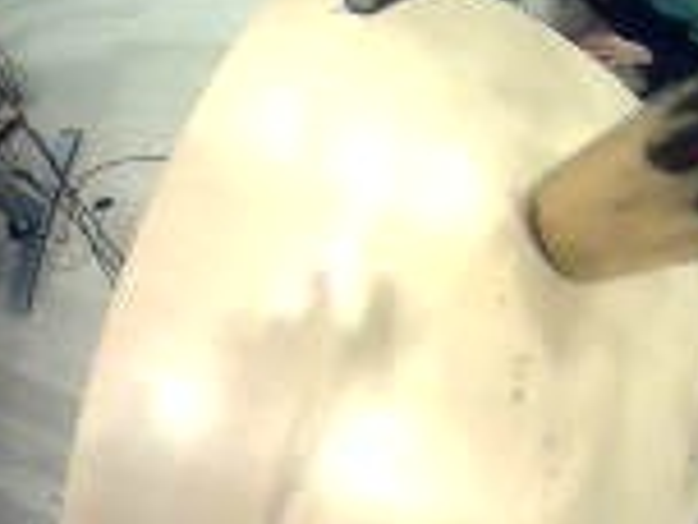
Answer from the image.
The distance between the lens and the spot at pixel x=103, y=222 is 941 mm.
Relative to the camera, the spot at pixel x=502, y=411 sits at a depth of 243 mm.
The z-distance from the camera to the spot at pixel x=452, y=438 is 227 mm.
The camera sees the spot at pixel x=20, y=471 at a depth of 620 mm.
